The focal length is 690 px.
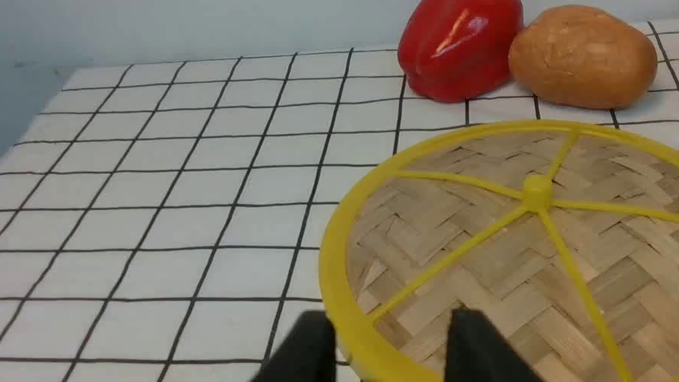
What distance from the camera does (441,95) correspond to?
474mm

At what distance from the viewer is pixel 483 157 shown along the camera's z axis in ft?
1.239

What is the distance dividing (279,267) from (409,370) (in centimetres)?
11.1

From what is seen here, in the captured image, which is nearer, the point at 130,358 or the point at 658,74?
the point at 130,358

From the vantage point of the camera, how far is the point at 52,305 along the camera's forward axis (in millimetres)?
372

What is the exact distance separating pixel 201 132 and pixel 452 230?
0.236 m

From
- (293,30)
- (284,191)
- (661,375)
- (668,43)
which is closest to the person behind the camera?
(661,375)

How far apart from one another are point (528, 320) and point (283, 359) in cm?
20.7

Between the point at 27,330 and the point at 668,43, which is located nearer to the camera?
the point at 27,330

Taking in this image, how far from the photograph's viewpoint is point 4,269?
40.2 cm

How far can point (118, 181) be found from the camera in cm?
45.9

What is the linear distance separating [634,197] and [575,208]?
33 mm

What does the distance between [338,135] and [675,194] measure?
0.717ft

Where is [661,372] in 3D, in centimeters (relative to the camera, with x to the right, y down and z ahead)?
(12.5, 7.0, 26.1)

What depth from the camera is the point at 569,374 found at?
0.871ft

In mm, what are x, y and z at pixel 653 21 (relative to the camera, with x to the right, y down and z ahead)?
(252, -136, 540)

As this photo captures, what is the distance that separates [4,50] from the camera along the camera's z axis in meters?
0.620

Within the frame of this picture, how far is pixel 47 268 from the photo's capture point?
1.301ft

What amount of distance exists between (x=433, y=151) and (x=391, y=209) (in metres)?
0.064

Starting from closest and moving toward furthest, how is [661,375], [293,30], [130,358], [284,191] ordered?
[661,375]
[130,358]
[284,191]
[293,30]

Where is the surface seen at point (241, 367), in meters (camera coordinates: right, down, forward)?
(-0.045, 0.081, 0.319)

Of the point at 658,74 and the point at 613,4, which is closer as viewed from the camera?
the point at 658,74

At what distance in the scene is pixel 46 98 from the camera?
0.644 metres
